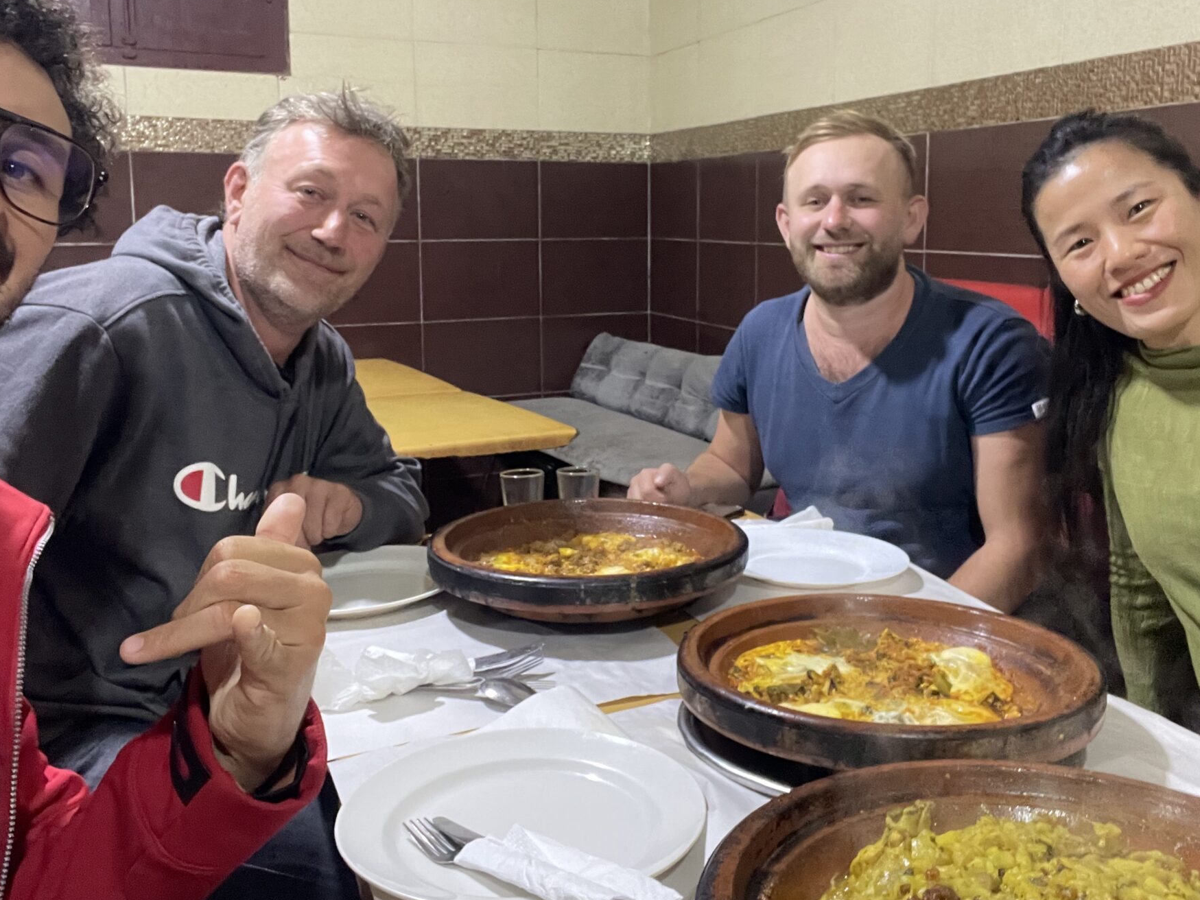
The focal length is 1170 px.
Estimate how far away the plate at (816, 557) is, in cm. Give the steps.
Edges: (749, 550), (908, 568)
Physical span ≈ 20.9 cm
Span in the image = sqrt((908 - 749)^2 + (568 - 550)^2) = 160 px
Distance = focal length * physical span / span in the image = 1170 * 20.9 / 160 = 152.8 cm
